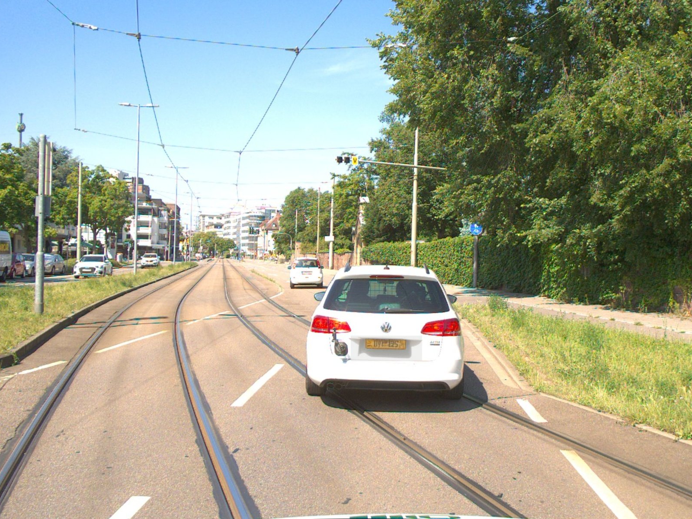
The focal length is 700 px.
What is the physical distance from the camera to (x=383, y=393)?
21.2ft

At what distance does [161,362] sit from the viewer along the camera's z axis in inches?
410

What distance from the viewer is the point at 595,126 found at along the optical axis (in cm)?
1855

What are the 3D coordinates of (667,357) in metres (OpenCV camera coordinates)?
(4.79, 1.40, 10.26)

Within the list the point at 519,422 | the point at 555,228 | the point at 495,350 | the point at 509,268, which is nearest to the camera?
the point at 519,422

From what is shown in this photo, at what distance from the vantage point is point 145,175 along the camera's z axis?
43623 mm

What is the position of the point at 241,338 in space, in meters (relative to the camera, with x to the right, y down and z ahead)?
(-2.05, 1.48, 13.77)

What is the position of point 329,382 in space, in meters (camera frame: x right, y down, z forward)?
(-0.15, 1.10, 6.55)

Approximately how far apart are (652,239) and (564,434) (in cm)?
1508

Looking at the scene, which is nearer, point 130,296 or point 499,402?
point 499,402

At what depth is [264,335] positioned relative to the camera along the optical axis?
14430mm

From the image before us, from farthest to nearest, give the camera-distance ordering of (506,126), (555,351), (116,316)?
(506,126)
(116,316)
(555,351)

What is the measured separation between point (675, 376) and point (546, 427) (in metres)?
2.39

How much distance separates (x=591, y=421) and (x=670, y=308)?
13.7 metres

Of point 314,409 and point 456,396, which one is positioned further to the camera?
point 314,409

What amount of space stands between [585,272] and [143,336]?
16.3 metres

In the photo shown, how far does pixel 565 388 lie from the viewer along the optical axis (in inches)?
336

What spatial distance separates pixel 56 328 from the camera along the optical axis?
1306 cm

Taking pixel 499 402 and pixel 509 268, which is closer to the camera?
pixel 499 402

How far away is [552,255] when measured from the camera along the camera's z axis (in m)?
24.3

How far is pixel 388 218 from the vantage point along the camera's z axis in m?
57.5

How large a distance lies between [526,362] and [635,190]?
1015 cm

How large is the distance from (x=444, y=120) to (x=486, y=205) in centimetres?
352
